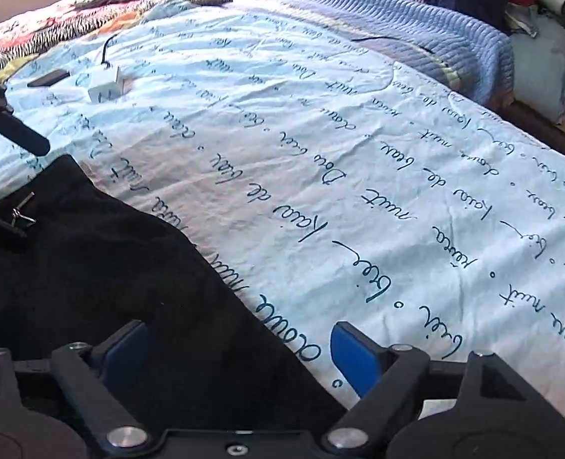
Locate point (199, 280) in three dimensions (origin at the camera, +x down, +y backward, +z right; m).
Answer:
(0.028, -0.204, -0.046)

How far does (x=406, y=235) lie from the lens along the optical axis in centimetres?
25.2

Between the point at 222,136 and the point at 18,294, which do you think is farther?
the point at 222,136

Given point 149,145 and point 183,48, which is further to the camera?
point 183,48

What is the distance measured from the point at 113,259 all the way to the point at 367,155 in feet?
0.732

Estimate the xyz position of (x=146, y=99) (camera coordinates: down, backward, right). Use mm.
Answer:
(-144, -371, -145)

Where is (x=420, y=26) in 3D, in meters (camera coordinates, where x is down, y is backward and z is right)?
(-0.495, -0.774, 0.351)

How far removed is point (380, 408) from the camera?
0.066 metres

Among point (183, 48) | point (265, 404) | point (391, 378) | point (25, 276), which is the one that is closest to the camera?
point (391, 378)

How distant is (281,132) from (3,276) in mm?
259

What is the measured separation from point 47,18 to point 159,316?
3.881ft

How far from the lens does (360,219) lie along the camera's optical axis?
0.855 ft

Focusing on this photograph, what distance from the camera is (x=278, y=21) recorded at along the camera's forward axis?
567mm

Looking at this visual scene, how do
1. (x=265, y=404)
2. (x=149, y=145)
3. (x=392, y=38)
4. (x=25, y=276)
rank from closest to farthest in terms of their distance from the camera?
1. (x=265, y=404)
2. (x=25, y=276)
3. (x=149, y=145)
4. (x=392, y=38)

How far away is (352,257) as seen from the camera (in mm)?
236

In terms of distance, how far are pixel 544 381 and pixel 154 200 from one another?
29.6cm

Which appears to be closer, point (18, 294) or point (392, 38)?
point (18, 294)

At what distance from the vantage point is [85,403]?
57 millimetres

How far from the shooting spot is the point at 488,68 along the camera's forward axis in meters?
0.693

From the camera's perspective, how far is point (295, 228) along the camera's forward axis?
25.1 centimetres

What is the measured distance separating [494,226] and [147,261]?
0.257 meters

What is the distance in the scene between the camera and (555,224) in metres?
0.273

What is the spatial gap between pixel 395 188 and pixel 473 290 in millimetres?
103
